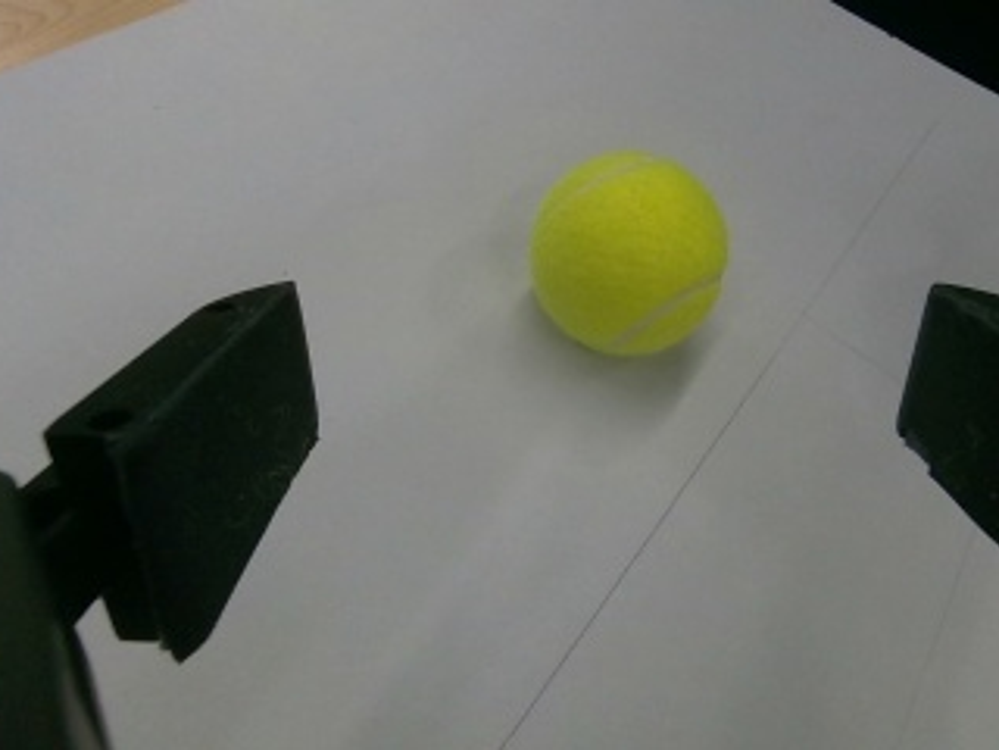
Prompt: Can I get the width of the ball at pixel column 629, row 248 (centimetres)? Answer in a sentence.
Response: The width of the ball at pixel column 629, row 248 is 6.1cm.

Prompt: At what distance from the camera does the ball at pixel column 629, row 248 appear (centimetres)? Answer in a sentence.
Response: The ball at pixel column 629, row 248 has a depth from the camera of 19.9cm.

